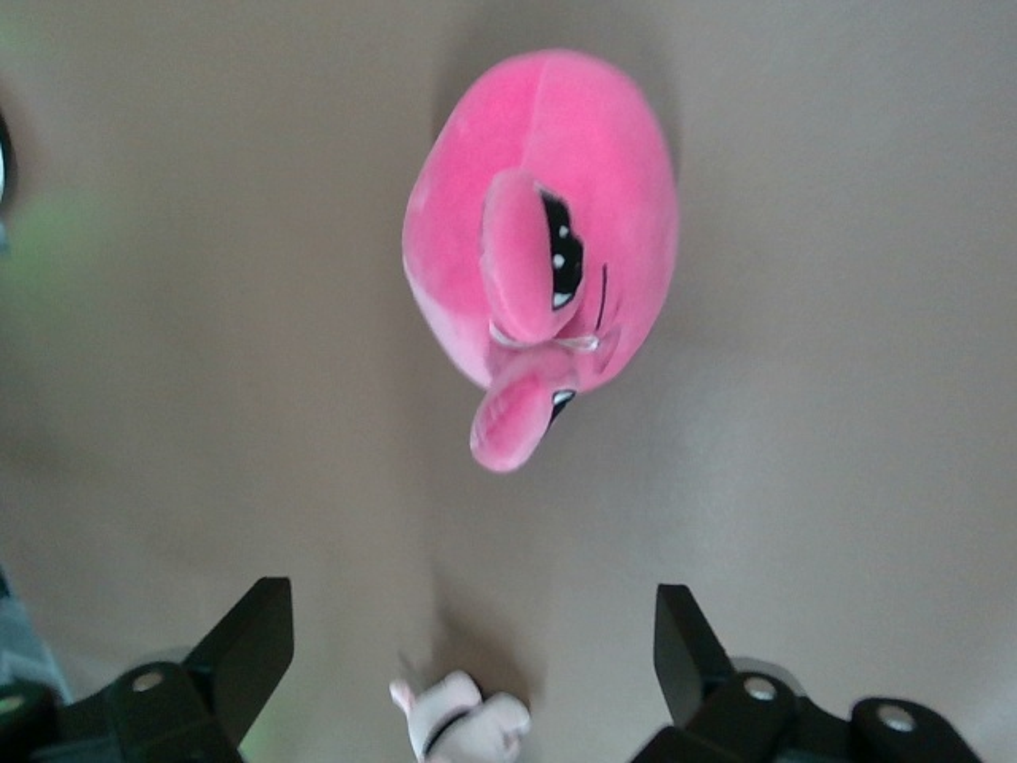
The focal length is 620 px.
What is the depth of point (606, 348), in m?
0.30
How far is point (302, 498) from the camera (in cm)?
57.4
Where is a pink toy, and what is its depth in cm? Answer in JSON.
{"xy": [542, 223], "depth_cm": 23.5}
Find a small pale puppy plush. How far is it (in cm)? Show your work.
Pixel: (456, 727)
Edges: (407, 716), (528, 716)
Size in the image = 528 - 407 = 121 px
Physical size ≈ 12.4 cm
Distance = focal length · physical size / size in the image = 620 · 12.4 / 121 = 63.5 cm
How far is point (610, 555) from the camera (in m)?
0.50
